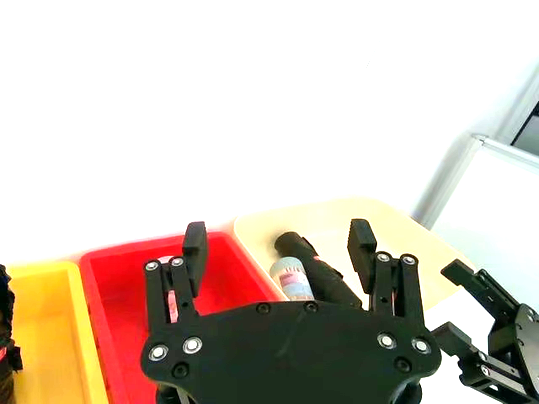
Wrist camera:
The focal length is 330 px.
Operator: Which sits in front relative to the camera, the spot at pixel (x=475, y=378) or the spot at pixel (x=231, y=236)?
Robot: spot at pixel (x=475, y=378)
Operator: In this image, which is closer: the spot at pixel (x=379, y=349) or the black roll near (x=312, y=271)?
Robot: spot at pixel (x=379, y=349)
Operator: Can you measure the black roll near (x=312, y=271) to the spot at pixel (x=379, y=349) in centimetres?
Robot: 34.8
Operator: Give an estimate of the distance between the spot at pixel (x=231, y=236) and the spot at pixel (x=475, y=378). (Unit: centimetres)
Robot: 32.6
